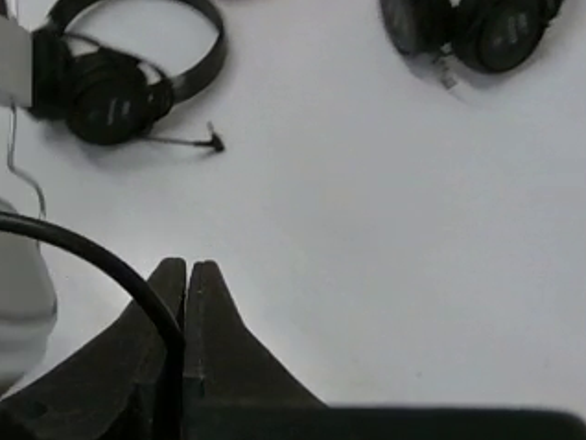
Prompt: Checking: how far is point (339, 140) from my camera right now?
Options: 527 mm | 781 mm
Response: 527 mm

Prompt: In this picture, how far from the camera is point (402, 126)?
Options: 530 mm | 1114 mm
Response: 530 mm

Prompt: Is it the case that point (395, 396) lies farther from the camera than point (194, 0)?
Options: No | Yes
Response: No

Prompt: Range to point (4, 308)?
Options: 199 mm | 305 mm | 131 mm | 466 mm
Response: 199 mm

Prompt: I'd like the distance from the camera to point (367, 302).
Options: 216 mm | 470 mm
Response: 470 mm

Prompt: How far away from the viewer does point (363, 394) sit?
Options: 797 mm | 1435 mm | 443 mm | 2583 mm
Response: 443 mm

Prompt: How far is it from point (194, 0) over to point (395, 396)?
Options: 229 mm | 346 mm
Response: 346 mm

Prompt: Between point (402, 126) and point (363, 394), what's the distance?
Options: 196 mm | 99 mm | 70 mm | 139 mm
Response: 196 mm

